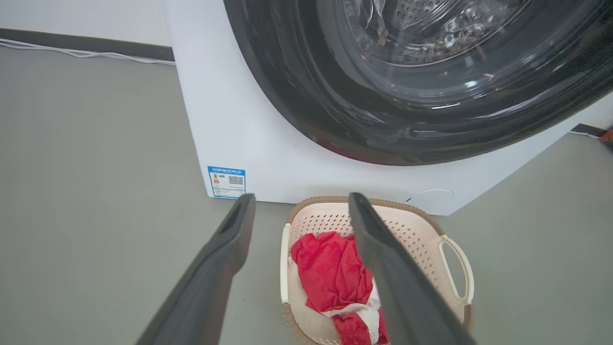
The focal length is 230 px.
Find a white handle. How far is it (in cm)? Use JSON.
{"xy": [288, 225], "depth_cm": 37.7}
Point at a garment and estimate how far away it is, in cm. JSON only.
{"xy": [337, 281], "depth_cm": 43.7}
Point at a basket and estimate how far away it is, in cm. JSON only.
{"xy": [320, 214], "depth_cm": 45.3}
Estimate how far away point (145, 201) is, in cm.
49.7
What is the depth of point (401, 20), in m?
0.284
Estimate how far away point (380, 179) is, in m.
0.457
